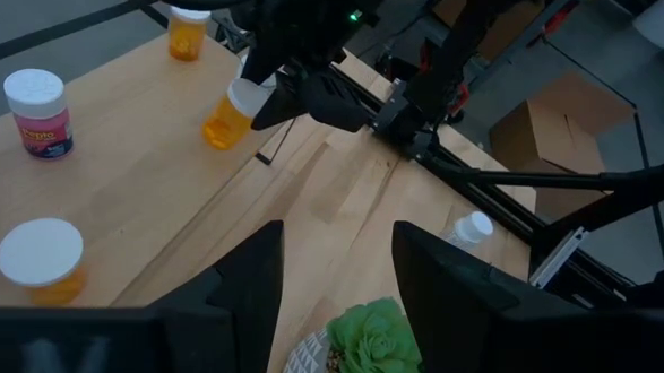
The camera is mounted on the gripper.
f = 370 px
Question: If a marble started at the pink bottle at (x=33, y=86) and rolled straight toward the right edge of the photo, would it cross the photo's centre line?
Answer: Yes.

Question: To hold on to the cap at (x=41, y=246) with a single half-width crop, which side should I cut away, right or left?
Answer: Right.

Question: An arrow drawn on the photo from the pink bottle at (x=33, y=86) to the orange bottle at (x=227, y=127) points which way horizontally, left or right?
Answer: Right.

Question: Suppose a sound pulse were emitted from the camera. Which would it hit later, the orange bottle at (x=227, y=127) or the cap at (x=41, y=246)?
Answer: The orange bottle.

Question: Suppose the picture is spun 180°: on which side of the orange bottle at (x=227, y=127) does the cap at (x=41, y=246) land, left or right?
Answer: Right.

